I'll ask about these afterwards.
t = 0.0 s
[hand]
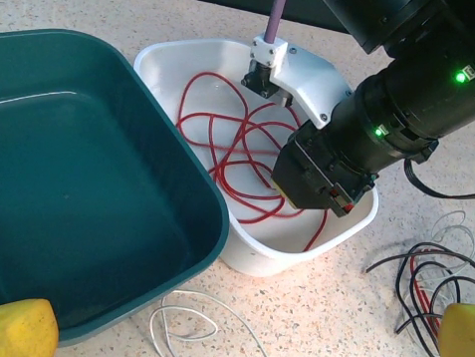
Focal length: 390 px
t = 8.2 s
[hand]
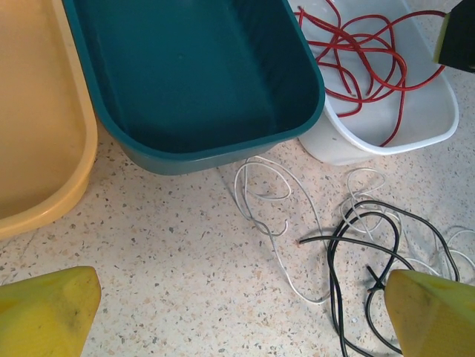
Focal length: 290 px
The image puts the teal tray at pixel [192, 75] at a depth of 26.1 cm.
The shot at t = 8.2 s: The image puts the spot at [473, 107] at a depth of 40.4 cm.
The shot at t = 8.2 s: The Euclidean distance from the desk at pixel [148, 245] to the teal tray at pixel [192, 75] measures 15.3 cm.
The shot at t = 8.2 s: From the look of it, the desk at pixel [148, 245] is 20.9 cm from the camera.
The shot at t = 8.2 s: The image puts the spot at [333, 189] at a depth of 27.9 cm.
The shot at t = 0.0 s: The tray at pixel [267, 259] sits 28.3 cm from the camera.
